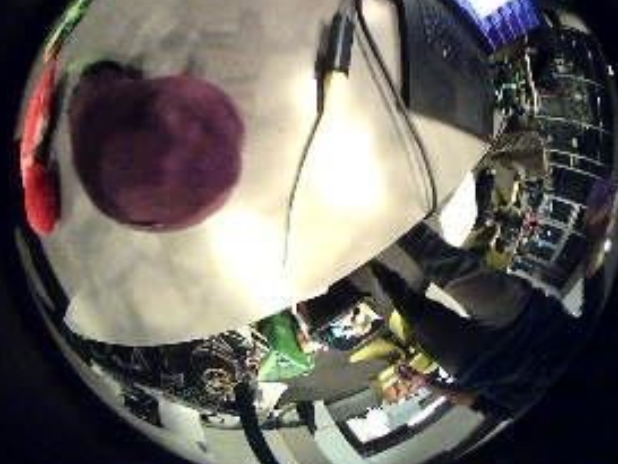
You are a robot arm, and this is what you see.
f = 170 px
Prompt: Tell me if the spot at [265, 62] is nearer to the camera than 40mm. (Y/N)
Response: N

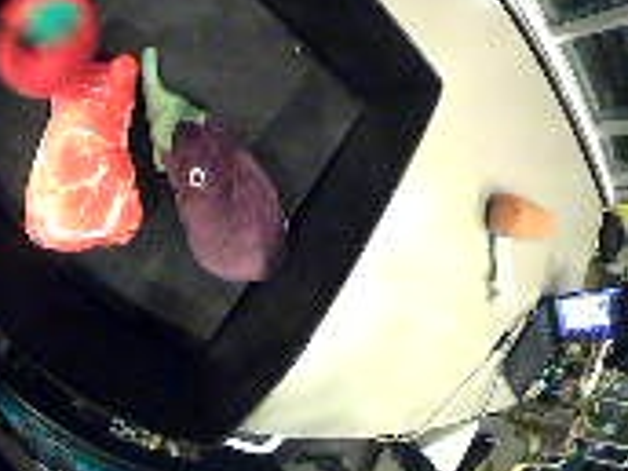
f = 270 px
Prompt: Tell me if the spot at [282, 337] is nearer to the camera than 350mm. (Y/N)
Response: Y

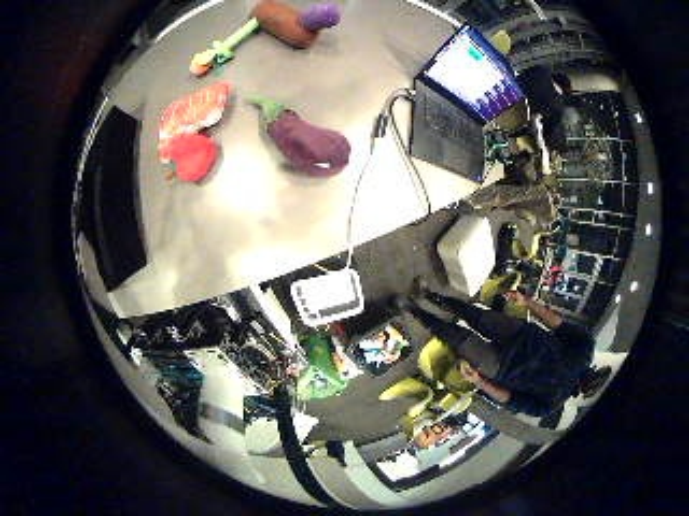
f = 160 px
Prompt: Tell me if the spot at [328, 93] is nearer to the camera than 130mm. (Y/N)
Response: N

